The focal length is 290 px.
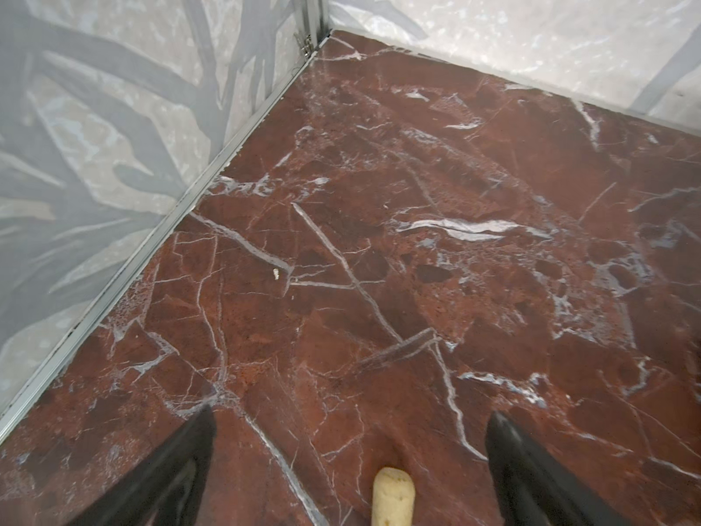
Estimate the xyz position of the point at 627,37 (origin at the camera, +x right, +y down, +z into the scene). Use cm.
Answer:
(26.5, -20.1, 28.2)

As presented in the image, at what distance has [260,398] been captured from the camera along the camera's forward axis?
7.69 inches

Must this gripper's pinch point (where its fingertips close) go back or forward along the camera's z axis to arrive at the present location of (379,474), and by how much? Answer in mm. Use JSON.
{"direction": "forward", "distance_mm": 71}

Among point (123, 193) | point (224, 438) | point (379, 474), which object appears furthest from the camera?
point (123, 193)

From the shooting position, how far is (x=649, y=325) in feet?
0.690

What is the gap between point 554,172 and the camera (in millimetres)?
267

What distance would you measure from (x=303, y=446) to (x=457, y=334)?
12.4 cm

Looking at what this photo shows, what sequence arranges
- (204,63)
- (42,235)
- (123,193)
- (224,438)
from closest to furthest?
(224,438), (42,235), (123,193), (204,63)

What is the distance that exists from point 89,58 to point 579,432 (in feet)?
1.326

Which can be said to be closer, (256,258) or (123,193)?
(256,258)

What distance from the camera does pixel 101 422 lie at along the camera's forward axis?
0.191 metres

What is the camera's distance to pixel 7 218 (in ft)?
0.655

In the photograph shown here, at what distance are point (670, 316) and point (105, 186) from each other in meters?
0.450

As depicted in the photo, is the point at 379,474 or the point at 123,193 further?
the point at 123,193

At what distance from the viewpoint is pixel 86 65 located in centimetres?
20.8

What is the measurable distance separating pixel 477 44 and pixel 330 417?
15.56 inches

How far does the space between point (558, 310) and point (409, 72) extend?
0.267 meters

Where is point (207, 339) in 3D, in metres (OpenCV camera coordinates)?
(-0.103, 0.052, 0.211)

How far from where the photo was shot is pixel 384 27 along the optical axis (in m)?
0.371

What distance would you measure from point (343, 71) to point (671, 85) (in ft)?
1.085

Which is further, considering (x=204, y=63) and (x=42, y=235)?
(x=204, y=63)

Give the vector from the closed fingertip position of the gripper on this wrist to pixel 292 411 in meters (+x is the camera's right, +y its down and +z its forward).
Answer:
(-0.036, 0.040, 0.098)

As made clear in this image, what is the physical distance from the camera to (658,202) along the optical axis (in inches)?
9.93

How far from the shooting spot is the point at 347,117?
0.978 ft

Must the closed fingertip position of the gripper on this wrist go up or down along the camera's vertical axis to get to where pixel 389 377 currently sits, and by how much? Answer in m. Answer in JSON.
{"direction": "down", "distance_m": 0.022}

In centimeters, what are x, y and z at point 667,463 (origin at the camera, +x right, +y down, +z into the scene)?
(18.9, 11.2, 17.8)

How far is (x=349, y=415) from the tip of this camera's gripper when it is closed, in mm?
105
